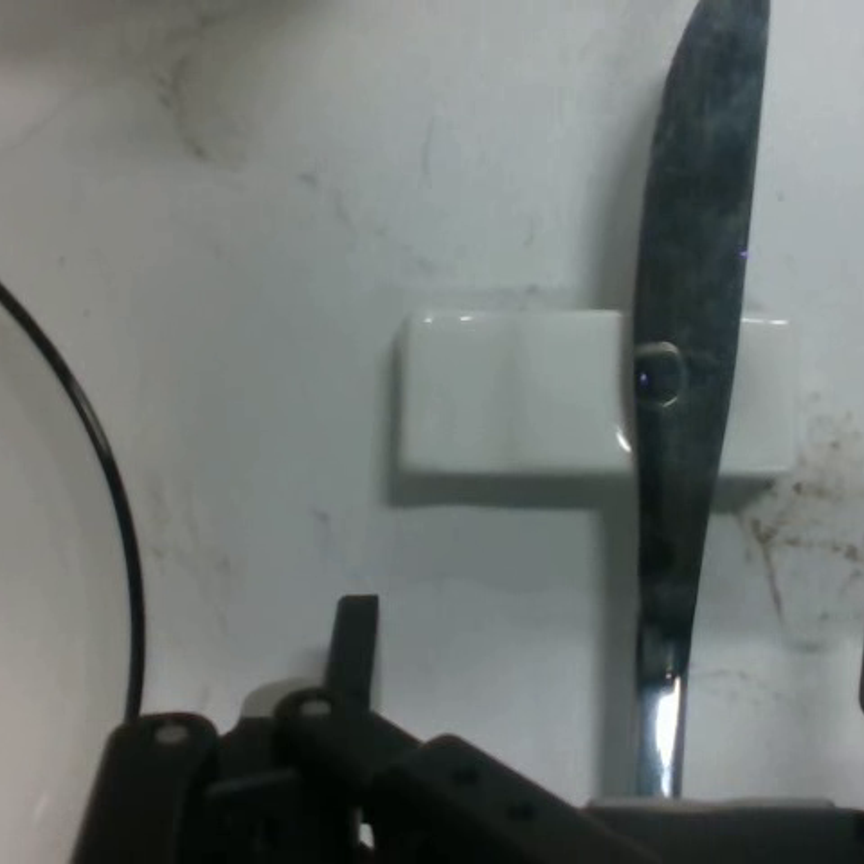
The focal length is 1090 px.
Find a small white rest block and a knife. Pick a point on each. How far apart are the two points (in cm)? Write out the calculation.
Small white rest block: at (510, 395), depth ≈ 19.4 cm
Knife: at (702, 170), depth ≈ 18.3 cm
Offset in the image plane ≈ 4.9 cm
Depth offset = 19.4 - 18.3 = 1.1 cm
Distance = sqrt(offset in the image plane^2 + depth offset^2) = sqrt(4.9^2 + 1.1^2) = 5.0 cm
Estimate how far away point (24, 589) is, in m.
0.206
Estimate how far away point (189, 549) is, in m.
0.208
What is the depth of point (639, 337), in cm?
18.9
